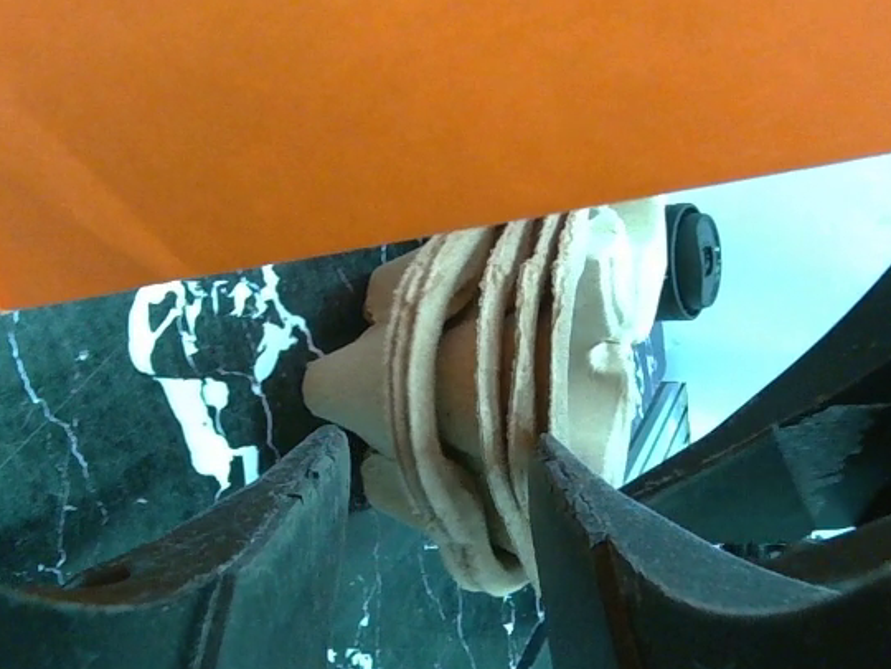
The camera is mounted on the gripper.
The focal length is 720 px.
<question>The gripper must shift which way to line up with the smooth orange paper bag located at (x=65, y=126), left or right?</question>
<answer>Left.</answer>
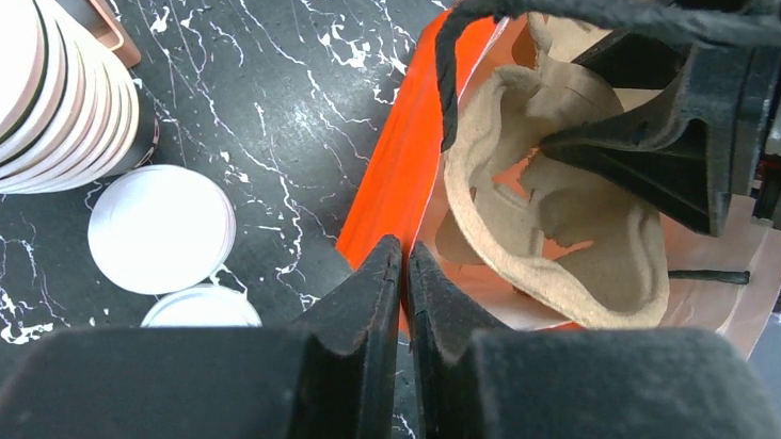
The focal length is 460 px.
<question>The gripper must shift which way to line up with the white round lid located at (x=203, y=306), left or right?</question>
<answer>Left.</answer>
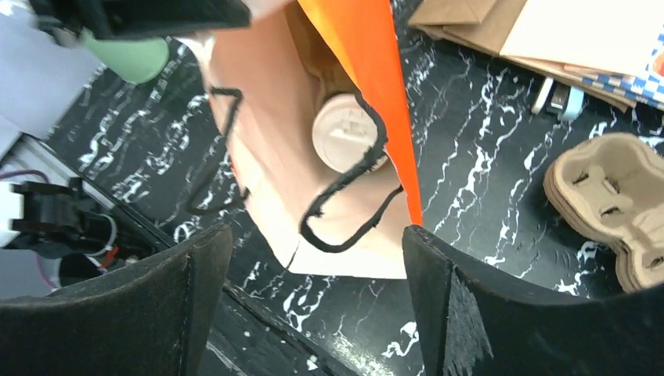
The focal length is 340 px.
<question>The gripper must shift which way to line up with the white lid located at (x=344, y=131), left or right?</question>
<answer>Right.</answer>
